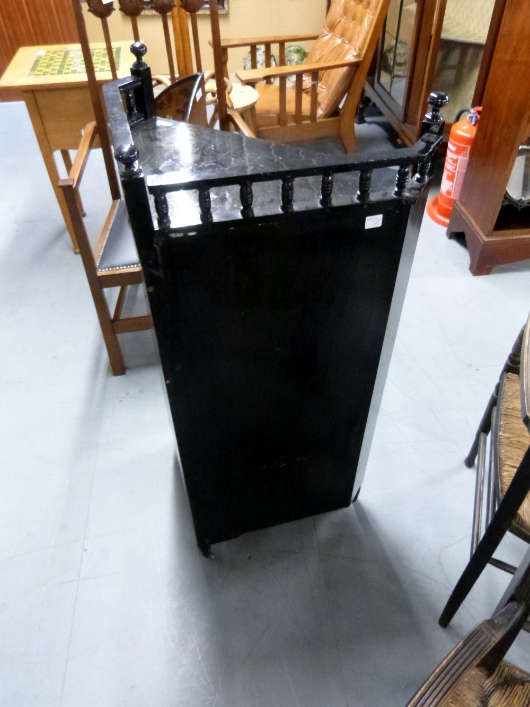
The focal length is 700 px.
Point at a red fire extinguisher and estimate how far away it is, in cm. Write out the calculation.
Position in the image: (453, 165)
Endpoints: (438, 222), (470, 108)
Span in the image = √((470 - 438)² + (222 - 108)²) = 118 px
Actual span ≈ 46.3 cm
Depth = focal length × actual span / span in the image = 700 × 46.3 / 118 = 274.7 cm
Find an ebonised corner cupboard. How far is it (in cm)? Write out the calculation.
Position in the image: (266, 305)
Endpoints: (249, 138), (291, 517)
Span in the image = √((291 - 249)² + (517 - 138)²) = 381 px
Actual span ≈ 76.0 cm
Depth = focal length × actual span / span in the image = 700 × 76.0 / 381 = 139.6 cm
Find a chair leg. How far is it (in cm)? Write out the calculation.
Position in the image: (492, 403)
Endpoints: (466, 465), (523, 326)
Span in the image = √((523 - 466)² + (465 - 326)²) = 150 px
Actual span ≈ 36.2 cm
Depth = focal length × actual span / span in the image = 700 × 36.2 / 150 = 168.9 cm
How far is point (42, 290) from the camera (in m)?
2.612
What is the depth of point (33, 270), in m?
2.713
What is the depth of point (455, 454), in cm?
200.7
